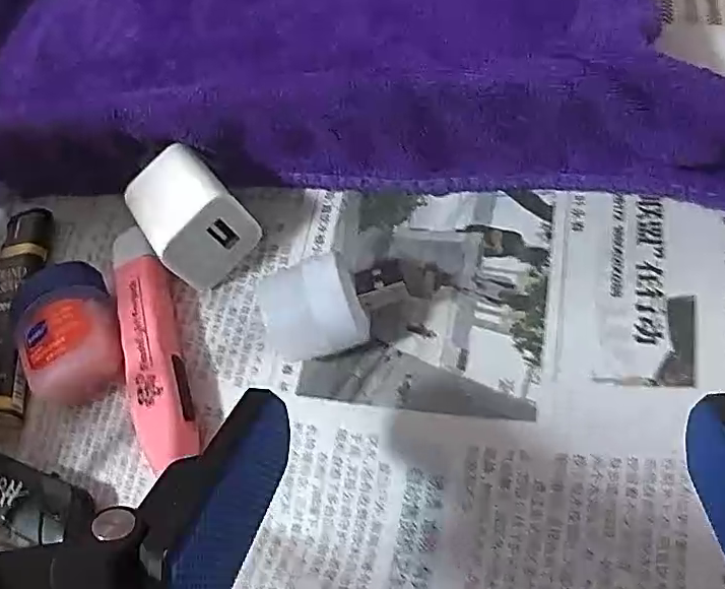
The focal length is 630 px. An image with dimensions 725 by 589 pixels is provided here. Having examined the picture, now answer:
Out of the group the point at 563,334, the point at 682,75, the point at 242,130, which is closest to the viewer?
the point at 682,75

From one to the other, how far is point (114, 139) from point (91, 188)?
37 millimetres

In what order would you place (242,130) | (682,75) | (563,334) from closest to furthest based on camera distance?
(682,75)
(563,334)
(242,130)

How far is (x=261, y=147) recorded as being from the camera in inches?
6.59

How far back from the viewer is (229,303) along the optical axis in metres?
0.175

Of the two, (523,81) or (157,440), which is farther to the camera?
(157,440)

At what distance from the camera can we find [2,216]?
228 millimetres

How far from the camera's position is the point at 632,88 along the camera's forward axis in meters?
0.119

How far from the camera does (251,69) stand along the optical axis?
0.204m

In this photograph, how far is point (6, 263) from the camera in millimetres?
201

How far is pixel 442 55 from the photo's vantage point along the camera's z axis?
17.9 cm

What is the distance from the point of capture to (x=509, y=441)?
13.5cm

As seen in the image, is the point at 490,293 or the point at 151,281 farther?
the point at 151,281

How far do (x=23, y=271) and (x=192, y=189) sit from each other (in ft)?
0.281

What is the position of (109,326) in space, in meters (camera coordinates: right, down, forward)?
(-0.074, 0.010, 0.170)

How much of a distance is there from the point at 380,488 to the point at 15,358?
128mm

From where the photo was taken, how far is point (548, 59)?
0.126 m

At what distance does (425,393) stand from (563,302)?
0.039 m

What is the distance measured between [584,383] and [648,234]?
0.041 metres

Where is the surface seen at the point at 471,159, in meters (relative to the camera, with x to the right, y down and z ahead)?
(0.027, -0.033, 0.151)

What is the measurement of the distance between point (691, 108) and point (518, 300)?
0.061m

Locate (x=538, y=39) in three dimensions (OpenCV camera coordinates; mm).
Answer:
(51, -76, 170)
